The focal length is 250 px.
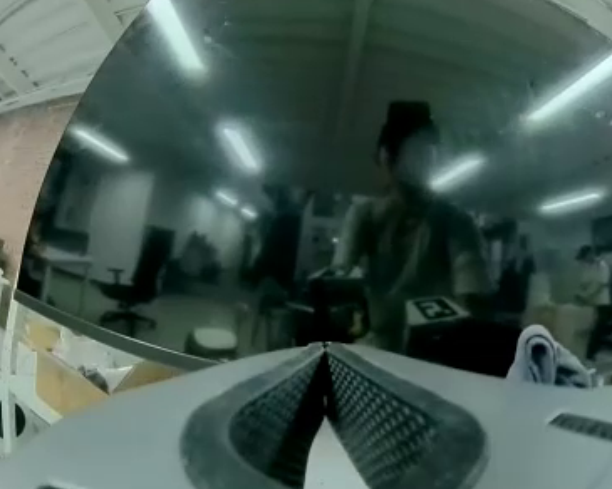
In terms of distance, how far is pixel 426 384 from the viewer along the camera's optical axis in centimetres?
7.5

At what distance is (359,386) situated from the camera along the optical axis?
9.2 cm

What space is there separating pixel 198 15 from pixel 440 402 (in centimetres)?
231.4

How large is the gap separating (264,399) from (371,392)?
38 millimetres

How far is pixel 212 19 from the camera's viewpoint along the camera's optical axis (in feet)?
4.580

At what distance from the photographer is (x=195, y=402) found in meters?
0.071

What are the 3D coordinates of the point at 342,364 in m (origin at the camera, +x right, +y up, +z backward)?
(0.015, -0.051, -0.103)

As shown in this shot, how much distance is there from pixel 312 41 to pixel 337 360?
2.087m

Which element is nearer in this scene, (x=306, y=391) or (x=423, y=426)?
(x=423, y=426)

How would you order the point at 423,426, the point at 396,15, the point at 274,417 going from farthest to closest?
the point at 396,15 → the point at 274,417 → the point at 423,426

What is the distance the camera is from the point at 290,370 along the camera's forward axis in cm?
9.6

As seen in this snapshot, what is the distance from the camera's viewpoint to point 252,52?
5.481ft

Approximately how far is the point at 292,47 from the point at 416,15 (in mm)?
930

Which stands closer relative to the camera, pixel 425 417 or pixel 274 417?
pixel 425 417

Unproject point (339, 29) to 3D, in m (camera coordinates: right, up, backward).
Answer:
(0.220, 1.492, -1.390)

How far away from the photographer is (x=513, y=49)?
98.9cm

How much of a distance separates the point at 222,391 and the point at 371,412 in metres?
0.053

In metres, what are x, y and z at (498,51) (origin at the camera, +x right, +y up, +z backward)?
(1.188, 1.175, -1.051)

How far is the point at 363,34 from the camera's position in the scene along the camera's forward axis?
4.360 feet

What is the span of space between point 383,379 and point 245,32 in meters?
2.211

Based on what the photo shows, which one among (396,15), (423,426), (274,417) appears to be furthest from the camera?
(396,15)

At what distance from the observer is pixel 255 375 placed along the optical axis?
0.091 m
